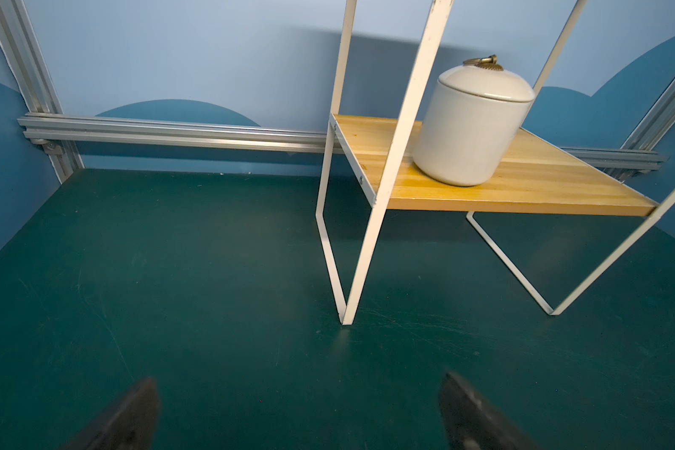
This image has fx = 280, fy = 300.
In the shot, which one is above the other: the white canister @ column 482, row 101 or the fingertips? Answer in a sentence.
In the shot, the white canister @ column 482, row 101 is above the fingertips.
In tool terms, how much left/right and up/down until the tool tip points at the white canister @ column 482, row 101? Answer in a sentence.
Shift 14.0 centimetres right and 6.4 centimetres up.
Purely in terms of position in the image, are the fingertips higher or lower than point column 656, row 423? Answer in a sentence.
In the image, the fingertips appear higher than point column 656, row 423.
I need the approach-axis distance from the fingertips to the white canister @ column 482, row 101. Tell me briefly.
16.7 centimetres forward.
